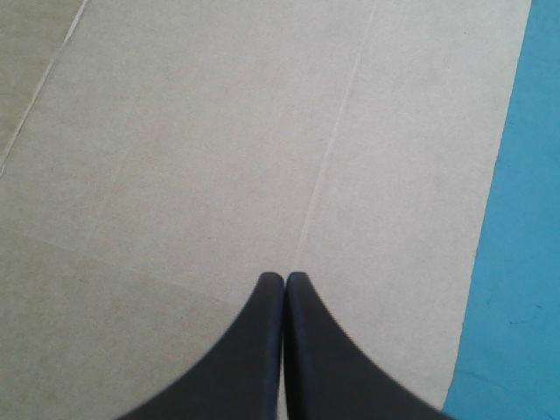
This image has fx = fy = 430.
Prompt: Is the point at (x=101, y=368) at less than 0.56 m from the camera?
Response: yes

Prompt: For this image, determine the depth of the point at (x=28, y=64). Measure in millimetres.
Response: about 281 mm

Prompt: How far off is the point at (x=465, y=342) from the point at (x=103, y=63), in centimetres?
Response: about 27.7 cm

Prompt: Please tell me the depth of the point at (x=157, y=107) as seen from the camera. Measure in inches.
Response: about 10.8 in

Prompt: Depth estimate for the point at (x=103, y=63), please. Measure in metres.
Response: about 0.282 m

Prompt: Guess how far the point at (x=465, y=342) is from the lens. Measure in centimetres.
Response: about 24.5 cm

